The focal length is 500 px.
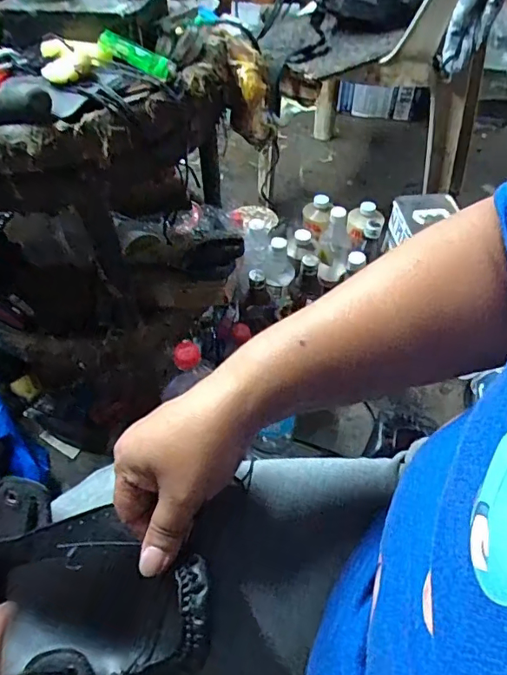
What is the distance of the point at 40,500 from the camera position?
32.7cm

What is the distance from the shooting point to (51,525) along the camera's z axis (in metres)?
0.32

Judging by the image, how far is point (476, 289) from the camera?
274mm

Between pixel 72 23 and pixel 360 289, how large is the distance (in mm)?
433

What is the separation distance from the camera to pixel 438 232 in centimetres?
28.7

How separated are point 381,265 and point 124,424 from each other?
2.066 feet

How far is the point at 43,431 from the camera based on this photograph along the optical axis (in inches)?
33.44

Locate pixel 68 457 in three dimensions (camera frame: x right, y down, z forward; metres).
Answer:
(-0.313, 0.203, 0.839)

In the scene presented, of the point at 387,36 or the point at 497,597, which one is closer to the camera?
the point at 497,597

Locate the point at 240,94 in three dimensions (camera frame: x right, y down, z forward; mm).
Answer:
(-15, -264, 538)

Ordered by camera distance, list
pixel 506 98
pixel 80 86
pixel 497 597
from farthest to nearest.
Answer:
pixel 506 98 → pixel 80 86 → pixel 497 597

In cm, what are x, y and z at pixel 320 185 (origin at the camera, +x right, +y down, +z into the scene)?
(18.1, -41.0, 133.7)

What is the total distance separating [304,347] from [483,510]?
137 millimetres

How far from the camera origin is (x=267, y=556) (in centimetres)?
31.8

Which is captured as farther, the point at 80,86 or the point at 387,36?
the point at 387,36

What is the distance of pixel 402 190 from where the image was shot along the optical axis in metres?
1.28

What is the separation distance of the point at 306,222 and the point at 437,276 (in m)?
0.79

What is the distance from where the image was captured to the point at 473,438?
0.610 ft

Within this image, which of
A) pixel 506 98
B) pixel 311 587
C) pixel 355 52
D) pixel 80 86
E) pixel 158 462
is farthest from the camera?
pixel 506 98

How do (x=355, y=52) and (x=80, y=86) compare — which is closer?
(x=80, y=86)

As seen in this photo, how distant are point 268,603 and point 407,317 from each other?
0.20 meters

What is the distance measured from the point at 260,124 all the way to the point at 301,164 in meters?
0.80

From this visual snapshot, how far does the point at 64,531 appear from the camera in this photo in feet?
1.05
